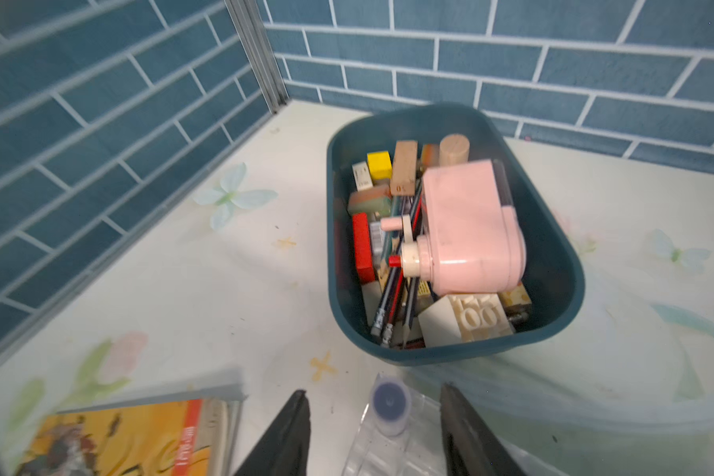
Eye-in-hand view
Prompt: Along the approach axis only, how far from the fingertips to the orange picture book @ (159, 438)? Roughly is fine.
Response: 4 centimetres

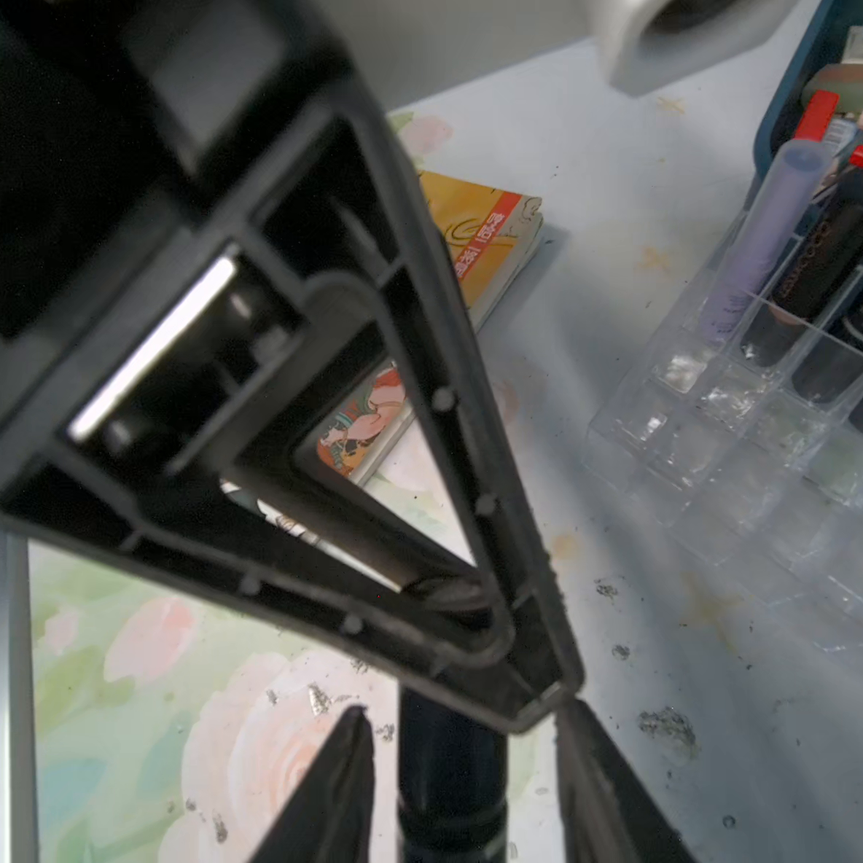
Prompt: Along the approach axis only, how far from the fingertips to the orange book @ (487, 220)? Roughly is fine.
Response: 24 centimetres

